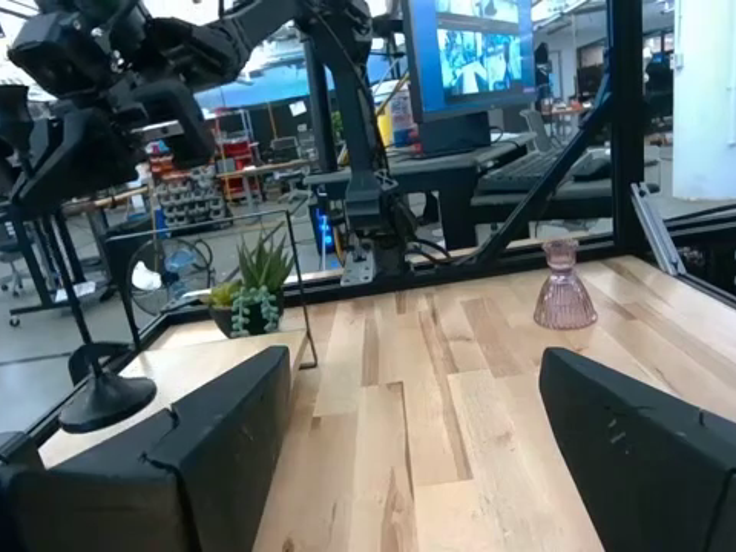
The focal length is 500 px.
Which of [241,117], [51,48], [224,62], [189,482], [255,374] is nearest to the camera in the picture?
[189,482]

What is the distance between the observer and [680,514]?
0.065 m

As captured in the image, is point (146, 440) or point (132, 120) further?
point (132, 120)

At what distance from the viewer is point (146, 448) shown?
0.063m

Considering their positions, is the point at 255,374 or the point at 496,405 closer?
the point at 255,374

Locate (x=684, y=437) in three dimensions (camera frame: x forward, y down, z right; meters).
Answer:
(0.066, 0.022, 0.043)

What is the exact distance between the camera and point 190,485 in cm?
6.2

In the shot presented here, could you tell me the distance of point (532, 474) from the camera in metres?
0.347

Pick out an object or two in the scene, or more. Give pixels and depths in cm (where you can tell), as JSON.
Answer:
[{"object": "plant", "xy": [250, 295]}, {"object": "pink holder", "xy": [563, 289], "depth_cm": 54.2}]

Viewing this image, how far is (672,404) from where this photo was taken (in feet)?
0.250

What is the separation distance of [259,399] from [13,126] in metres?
0.370

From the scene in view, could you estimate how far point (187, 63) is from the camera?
457 millimetres

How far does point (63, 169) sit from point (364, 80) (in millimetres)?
419

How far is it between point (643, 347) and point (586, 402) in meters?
0.447

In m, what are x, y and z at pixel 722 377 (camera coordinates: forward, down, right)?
(0.406, 0.085, 0.295)

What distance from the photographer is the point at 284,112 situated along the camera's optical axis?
3.644 m

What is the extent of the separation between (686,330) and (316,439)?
1.228 ft

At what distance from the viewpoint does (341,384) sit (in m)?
0.508
